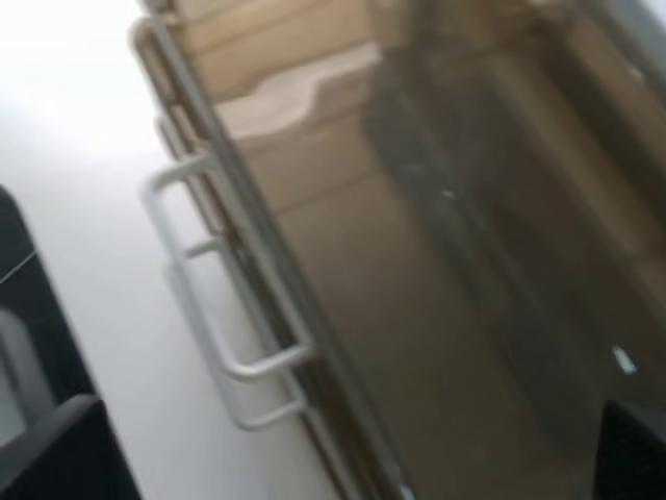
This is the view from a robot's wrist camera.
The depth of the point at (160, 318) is 451 mm.
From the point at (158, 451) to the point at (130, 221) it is 165 mm.
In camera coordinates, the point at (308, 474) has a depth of 430 mm.
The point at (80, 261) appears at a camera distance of 455 mm.
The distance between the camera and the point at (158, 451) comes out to 423 mm.
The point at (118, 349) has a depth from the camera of 439 mm.
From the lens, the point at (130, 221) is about 470 mm away.
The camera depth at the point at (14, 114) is 479 mm.
